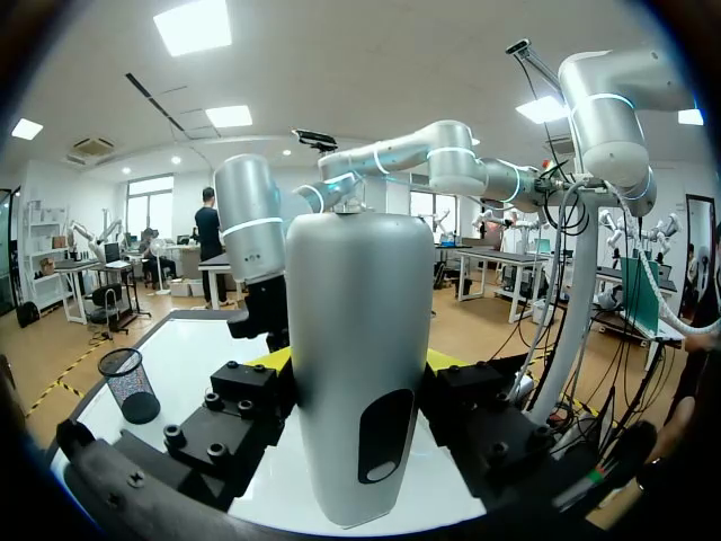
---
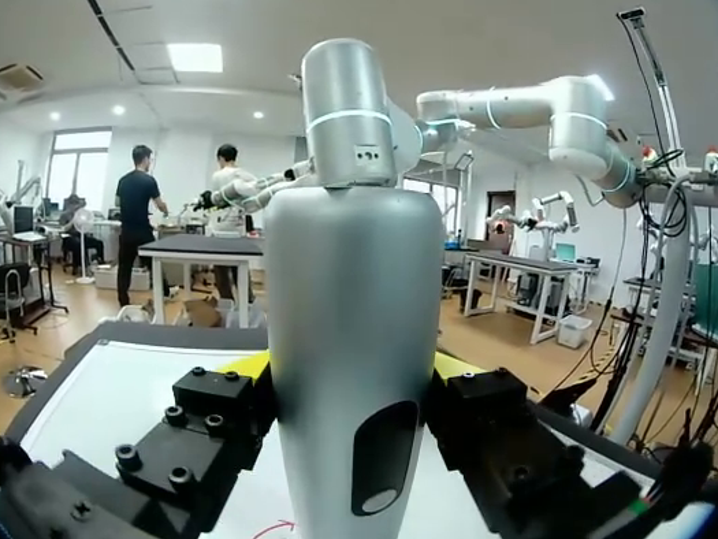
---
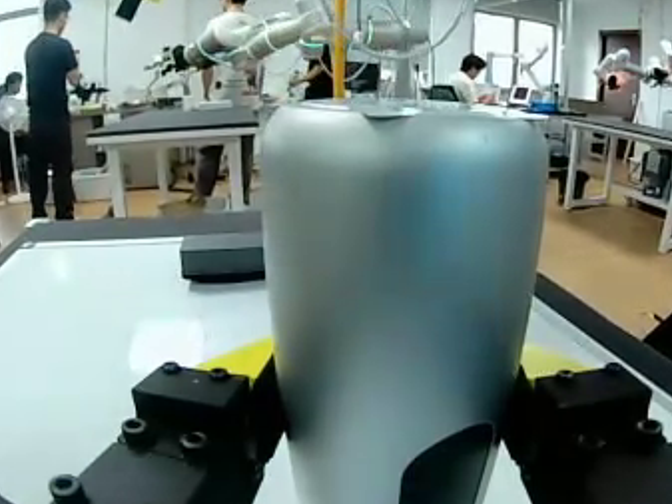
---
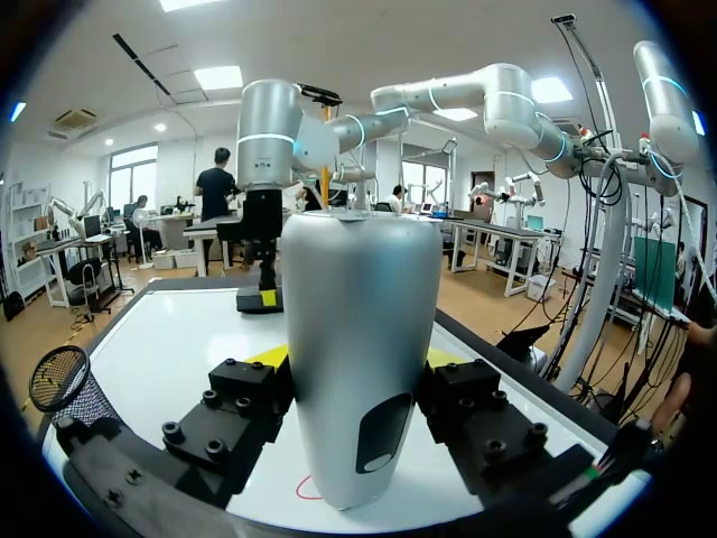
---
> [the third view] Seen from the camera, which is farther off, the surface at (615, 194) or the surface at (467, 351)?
the surface at (615, 194)
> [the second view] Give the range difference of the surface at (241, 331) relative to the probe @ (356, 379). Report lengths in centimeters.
44 centimeters
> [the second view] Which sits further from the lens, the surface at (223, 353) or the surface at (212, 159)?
the surface at (212, 159)
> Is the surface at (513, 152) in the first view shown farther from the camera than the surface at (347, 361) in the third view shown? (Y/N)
Y
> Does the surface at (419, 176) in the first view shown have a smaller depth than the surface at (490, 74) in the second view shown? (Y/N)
N
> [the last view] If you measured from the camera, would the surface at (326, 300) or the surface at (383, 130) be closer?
the surface at (326, 300)
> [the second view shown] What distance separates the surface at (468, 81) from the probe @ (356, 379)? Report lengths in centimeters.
341 centimeters
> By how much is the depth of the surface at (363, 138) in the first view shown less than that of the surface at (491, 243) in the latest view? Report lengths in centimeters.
112 centimeters
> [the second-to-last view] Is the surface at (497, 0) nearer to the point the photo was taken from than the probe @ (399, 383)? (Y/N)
N
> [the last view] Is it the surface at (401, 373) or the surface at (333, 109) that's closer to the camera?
the surface at (401, 373)
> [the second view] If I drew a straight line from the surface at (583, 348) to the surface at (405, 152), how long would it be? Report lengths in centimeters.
305 centimeters
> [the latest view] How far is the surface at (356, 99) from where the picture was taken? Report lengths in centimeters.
316 centimeters
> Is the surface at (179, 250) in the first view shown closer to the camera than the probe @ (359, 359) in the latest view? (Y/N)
N
